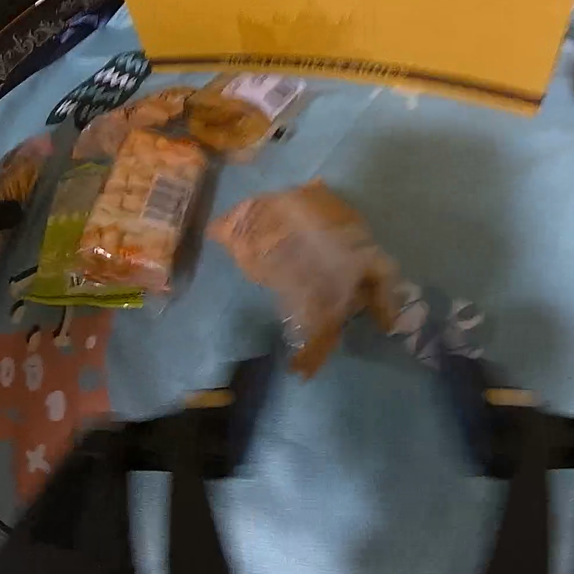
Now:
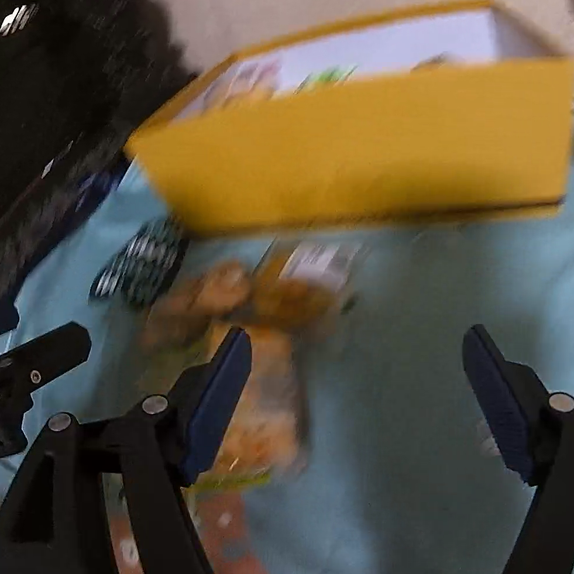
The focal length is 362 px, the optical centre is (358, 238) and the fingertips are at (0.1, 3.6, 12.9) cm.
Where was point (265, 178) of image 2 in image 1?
[235, 3]
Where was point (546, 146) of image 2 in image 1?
[539, 35]
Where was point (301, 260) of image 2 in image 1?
[241, 84]
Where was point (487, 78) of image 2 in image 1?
out of view
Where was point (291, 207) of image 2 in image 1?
[252, 39]
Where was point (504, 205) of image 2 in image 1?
[478, 85]
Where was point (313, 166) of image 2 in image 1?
out of view
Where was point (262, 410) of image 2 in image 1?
[146, 217]
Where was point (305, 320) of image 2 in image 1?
[225, 144]
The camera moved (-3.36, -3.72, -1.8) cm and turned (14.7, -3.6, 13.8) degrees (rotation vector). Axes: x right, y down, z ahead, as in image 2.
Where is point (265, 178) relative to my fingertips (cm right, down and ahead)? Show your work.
In image 1: (235, 3)
Lens distortion: too large to triangulate
Depth by eye ~ 25.3 cm
Right of the camera ~ -6.7 cm
Down from the camera ~ -4.4 cm
From the fingertips = (right, down, depth) - fingertips = (-6.7, -4.4, 25.3) - (0.1, 3.6, 12.9) = (-6.8, -8.0, 12.4) cm
Would closing now pinch that exact spot? no
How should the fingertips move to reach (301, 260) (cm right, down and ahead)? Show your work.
In image 1: (241, 84)
Lens distortion: too large to triangulate
Depth by eye ~ 23.5 cm
Right of the camera = (x - centre x) * depth / focal length = (301 - 358) * 23.5 / 362 = -3.7 cm
Down from the camera = (y - centre y) * depth / focal length = (260 - 238) * 23.5 / 362 = 1.4 cm
From the fingertips = (right, down, depth) - fingertips = (-3.7, 1.4, 23.5) - (0.1, 3.6, 12.9) = (-3.8, -2.2, 10.6) cm
Would closing now pinch that exact spot? no
